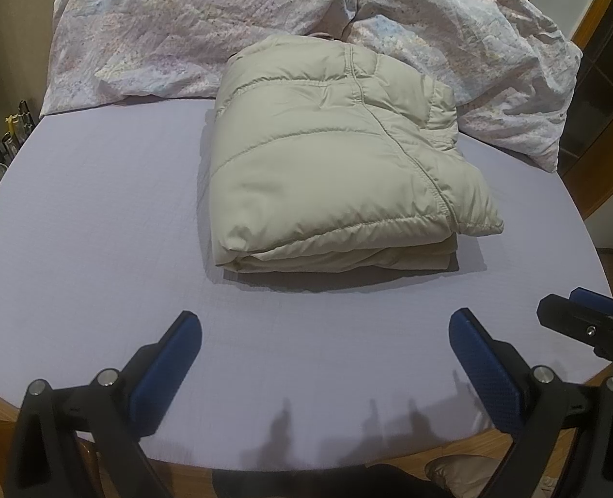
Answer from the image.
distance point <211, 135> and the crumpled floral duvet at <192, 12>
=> About 216 mm
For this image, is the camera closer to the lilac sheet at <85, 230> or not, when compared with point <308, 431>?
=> No
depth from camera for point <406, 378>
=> About 273 mm
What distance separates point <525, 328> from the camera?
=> About 320 mm
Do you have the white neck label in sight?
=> No
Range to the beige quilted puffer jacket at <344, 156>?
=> About 246 mm
